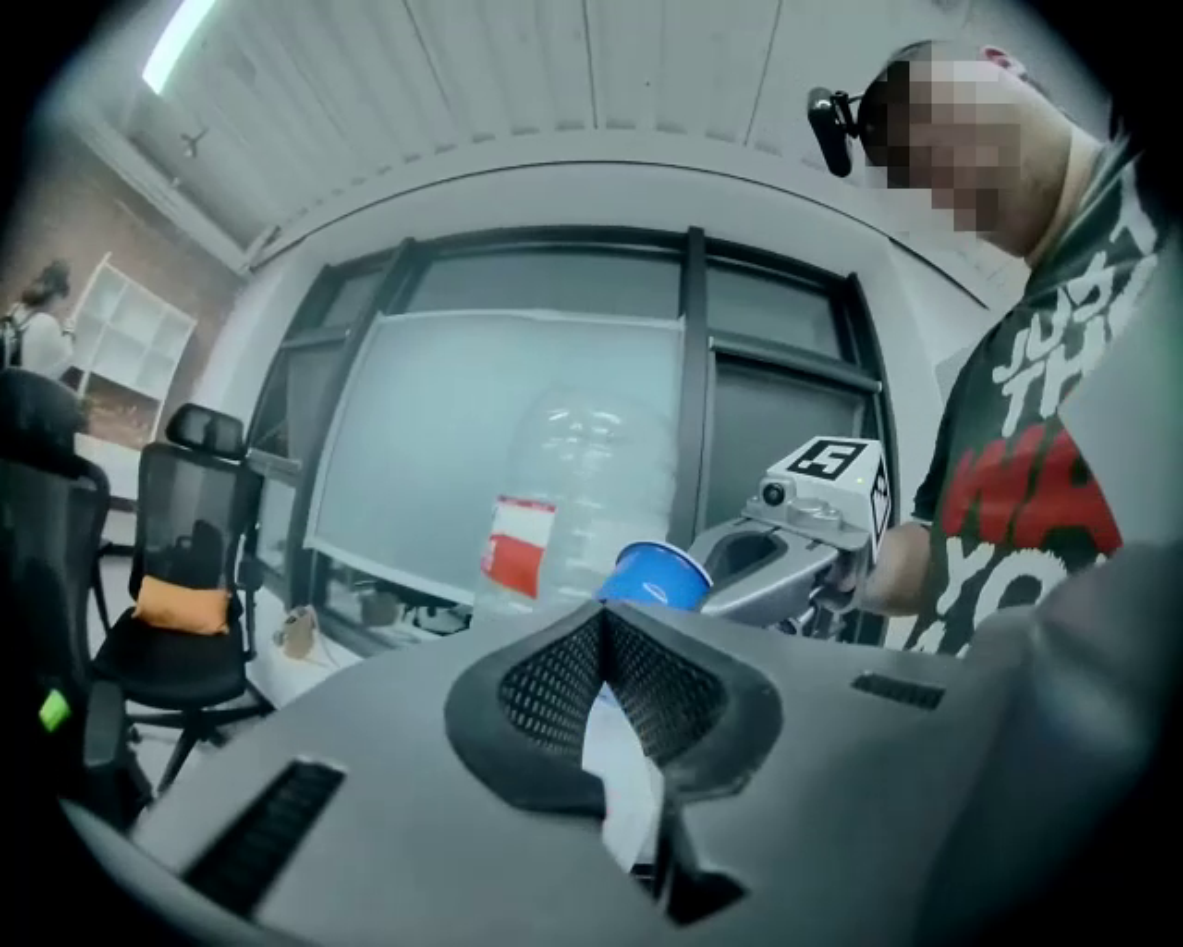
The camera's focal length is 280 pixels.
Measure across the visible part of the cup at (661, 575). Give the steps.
Physical size ≈ 5.5 cm
Edges: (615, 568), (710, 583)
Size in pixels = sqrt((710 - 615)^2 + (583 - 568)^2) = 96 px
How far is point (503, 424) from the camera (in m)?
1.063
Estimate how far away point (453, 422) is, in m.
1.083
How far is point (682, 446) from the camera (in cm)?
89.1
